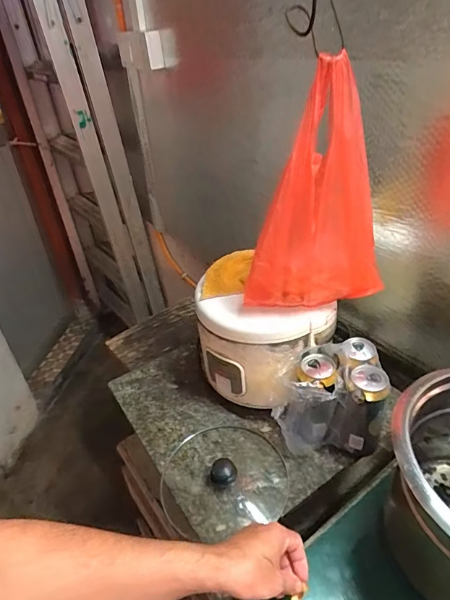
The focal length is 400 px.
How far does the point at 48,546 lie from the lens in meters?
0.350

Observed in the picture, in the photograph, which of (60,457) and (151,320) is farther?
(60,457)

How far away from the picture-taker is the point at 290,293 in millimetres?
622

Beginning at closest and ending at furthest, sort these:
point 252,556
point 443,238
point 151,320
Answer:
point 252,556 → point 443,238 → point 151,320

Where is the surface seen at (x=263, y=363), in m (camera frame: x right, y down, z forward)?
(0.067, 0.111, 0.700)

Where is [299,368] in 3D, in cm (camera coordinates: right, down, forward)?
(12.2, 11.2, 66.2)

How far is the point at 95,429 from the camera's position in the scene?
68.57 inches

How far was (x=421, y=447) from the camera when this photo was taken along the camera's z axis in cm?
62.9

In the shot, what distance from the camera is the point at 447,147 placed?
2.035 ft

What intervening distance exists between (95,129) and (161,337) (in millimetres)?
764

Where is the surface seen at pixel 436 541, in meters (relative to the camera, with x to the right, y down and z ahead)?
(0.234, 0.267, 0.446)

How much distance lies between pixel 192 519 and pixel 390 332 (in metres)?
0.552

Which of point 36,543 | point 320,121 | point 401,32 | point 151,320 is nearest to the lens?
point 36,543

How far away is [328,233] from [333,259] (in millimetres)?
44

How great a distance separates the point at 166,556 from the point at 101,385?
1652 millimetres

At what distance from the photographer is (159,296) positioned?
1.902 meters

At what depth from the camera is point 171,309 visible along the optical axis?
1.279 metres

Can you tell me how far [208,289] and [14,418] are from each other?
1.342 metres

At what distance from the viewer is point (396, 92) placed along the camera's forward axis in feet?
2.135

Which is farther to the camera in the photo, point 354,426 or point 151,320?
point 151,320

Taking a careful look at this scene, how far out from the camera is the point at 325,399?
635 millimetres

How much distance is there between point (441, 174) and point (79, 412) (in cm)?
169.4

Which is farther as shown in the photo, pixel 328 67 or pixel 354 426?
pixel 354 426
